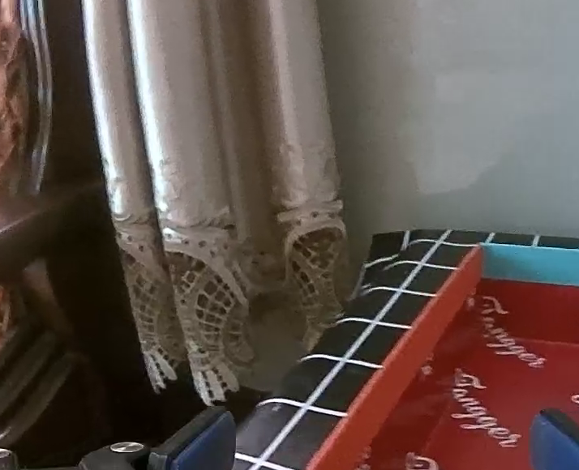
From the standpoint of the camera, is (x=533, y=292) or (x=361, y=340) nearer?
(x=533, y=292)

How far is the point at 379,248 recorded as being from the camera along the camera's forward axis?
0.53 meters

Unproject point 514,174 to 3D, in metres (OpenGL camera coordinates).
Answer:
(0.194, 0.055, -0.501)

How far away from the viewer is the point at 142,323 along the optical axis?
0.55 meters

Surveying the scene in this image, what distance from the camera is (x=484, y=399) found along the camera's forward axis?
277 millimetres

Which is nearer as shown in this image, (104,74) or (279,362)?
(104,74)

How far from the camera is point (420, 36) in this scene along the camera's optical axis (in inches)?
20.08

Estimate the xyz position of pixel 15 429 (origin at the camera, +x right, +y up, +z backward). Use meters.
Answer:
(-0.280, -0.185, -0.541)

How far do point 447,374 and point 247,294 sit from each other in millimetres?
295

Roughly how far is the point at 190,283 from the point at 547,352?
309 mm

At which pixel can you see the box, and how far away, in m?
(376,402), 0.209 m

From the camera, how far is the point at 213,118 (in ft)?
1.69

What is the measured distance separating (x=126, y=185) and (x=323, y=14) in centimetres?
24.1

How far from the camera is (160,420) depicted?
60.7 centimetres

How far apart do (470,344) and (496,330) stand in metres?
0.03

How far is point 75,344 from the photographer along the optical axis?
1.970ft

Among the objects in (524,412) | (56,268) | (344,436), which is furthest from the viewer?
(56,268)

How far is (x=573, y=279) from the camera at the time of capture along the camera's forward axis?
0.30 m
